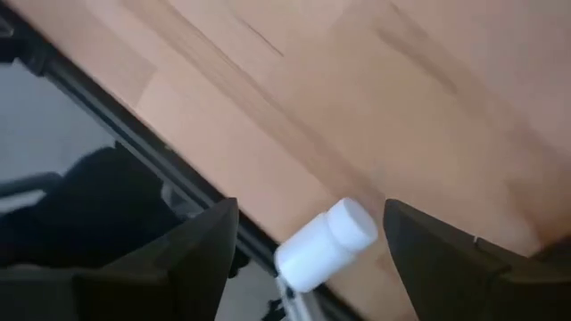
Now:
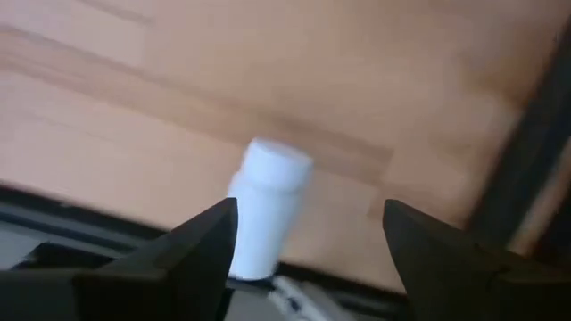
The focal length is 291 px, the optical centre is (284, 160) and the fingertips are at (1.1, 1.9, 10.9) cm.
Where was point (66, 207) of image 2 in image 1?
[168, 149]
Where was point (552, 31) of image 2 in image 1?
out of view
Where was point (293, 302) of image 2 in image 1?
[289, 291]
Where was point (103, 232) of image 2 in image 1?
[178, 174]
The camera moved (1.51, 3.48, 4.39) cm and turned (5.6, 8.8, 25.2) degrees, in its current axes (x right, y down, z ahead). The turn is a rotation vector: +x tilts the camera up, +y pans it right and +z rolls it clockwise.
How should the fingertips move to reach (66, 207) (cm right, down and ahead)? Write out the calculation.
Same point in image 1: (168, 149)
Lens distortion: small
With the camera's turn undone = (168, 149) rotated by (-5.6, -8.8, -25.2) degrees = (126, 242)
Disparity in x = 126 - 66 = 60 px
Pixels from centre = 126 - 284 = -158 px
Depth = (focal length * move right - pixels from centre * move ahead) / disparity = (291 * 1.51 - (-158) * 4.39) / 60 = (439.41 - (-693.62)) / 60 = 1133.03 / 60 = 18.9 cm
Right of the camera = (x - centre x) * depth / focal length = (66 - 284) * 18.9 / 291 = -14.2 cm
Down from the camera = (y - centre y) * depth / focal length = (207 - 160) * 18.9 / 291 = 3.1 cm
Offset = (right, down, depth) - fingertips = (-14.2, 3.1, 18.9) - (1.1, 1.9, 10.9) = (-15.3, 1.2, 8.0) cm
Would closing now pinch that exact spot? no
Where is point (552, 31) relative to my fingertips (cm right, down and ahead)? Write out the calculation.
Same point in image 1: out of view, so can't triangulate
Depth ≈ 16.0 cm
Right of the camera ≈ 14.9 cm
Down from the camera ≈ -7.1 cm
Offset = (right, down, depth) - fingertips = (14.9, -7.1, 16.0) - (1.1, 1.9, 10.9) = (13.8, -9.0, 5.1) cm
Would closing now pinch that exact spot? no
